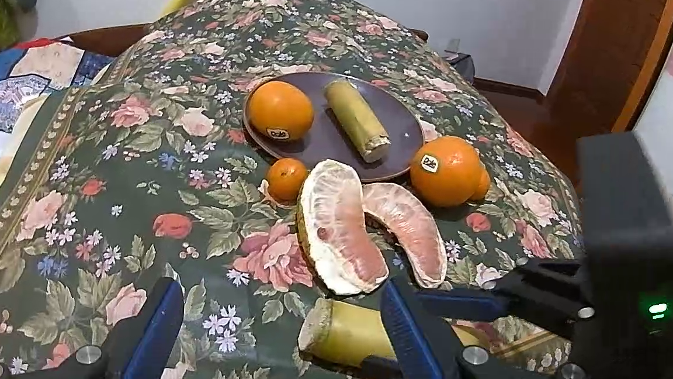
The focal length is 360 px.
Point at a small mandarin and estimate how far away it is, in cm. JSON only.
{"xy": [287, 179], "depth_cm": 28.4}
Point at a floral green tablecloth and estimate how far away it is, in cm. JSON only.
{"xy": [96, 224], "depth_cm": 24.4}
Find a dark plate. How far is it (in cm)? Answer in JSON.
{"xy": [335, 133], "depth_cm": 37.5}
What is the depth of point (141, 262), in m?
0.22
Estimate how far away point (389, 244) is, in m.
0.27
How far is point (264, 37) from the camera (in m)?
0.58
